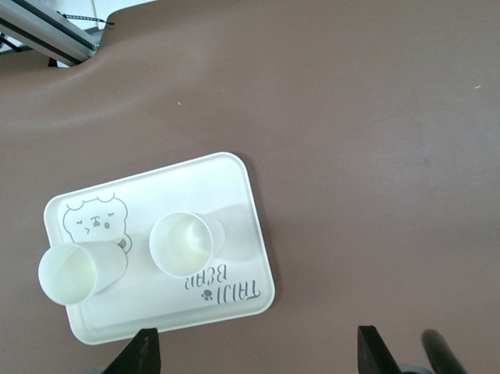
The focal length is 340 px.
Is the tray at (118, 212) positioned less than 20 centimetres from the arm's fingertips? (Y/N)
N

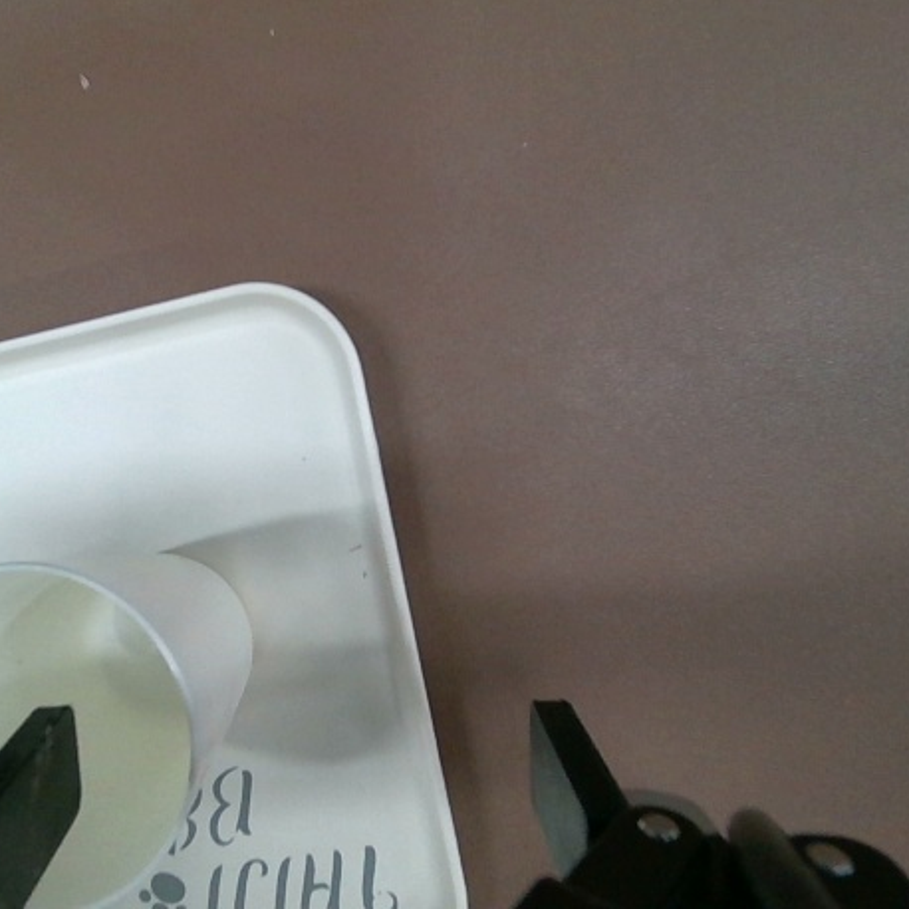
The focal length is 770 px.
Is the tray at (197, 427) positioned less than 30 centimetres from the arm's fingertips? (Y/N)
Y

